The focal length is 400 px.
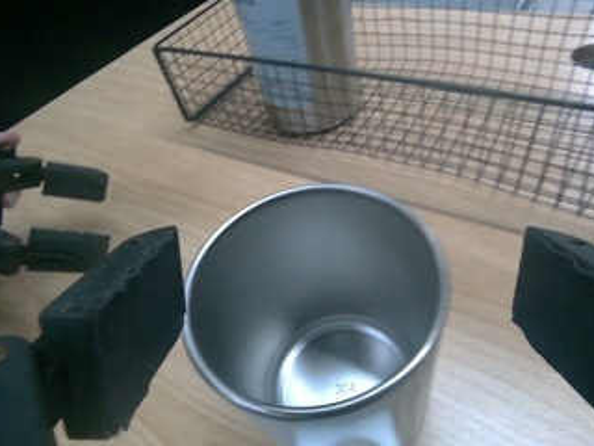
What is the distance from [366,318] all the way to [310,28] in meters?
0.203

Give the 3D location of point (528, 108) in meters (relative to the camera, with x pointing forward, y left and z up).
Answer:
(0.318, -0.188, 0.093)

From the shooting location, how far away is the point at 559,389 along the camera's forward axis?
0.184m

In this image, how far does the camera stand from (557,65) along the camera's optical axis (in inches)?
13.69

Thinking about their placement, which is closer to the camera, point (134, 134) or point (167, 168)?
point (167, 168)

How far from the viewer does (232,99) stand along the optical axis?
1.378 feet

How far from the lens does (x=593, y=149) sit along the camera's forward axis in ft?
0.895

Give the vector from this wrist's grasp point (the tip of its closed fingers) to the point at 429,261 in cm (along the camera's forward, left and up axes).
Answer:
(2.2, -3.1, -0.6)

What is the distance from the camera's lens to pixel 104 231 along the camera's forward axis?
324 mm

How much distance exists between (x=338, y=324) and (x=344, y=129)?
0.186 meters

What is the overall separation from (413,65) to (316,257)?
0.962 ft

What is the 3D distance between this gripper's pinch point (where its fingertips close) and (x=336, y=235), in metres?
0.059

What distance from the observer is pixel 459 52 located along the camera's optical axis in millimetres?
394

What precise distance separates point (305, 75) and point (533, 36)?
0.252 m

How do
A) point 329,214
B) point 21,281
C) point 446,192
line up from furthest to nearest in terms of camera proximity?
point 21,281 > point 446,192 > point 329,214

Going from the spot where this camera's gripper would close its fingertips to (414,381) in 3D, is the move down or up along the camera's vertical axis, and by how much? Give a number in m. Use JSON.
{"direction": "down", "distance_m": 0.037}

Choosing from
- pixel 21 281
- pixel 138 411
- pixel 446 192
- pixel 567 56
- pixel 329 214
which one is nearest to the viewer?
pixel 329 214

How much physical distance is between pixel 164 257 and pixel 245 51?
1.550 ft

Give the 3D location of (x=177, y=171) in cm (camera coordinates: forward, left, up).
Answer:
(35.6, 10.4, 4.5)

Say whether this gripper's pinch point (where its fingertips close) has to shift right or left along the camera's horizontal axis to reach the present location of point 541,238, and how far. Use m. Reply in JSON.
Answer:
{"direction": "right", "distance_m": 0.035}

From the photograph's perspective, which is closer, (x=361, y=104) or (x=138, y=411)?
(x=138, y=411)

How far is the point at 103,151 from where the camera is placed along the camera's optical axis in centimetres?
40.5

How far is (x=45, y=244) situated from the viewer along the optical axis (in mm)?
222

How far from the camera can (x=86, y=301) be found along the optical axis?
0.063 m

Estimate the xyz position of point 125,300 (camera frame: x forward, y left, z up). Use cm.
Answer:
(6.8, 2.8, -1.3)

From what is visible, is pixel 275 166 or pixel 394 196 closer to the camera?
pixel 394 196

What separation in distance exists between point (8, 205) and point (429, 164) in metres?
0.297
